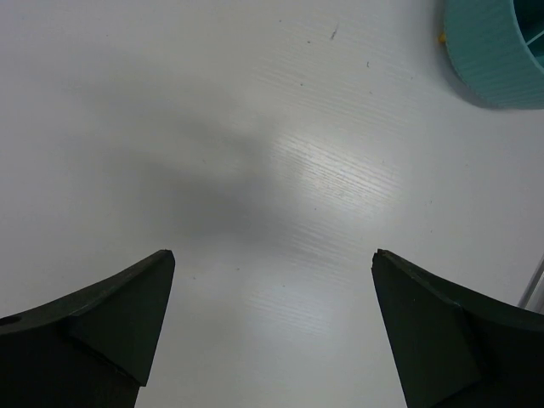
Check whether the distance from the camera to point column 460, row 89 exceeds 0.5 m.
no
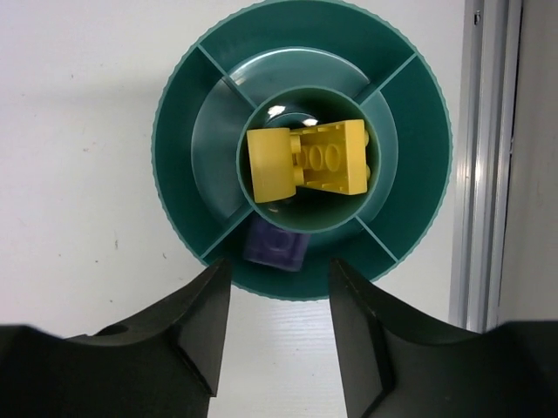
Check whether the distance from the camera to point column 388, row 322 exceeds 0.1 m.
no
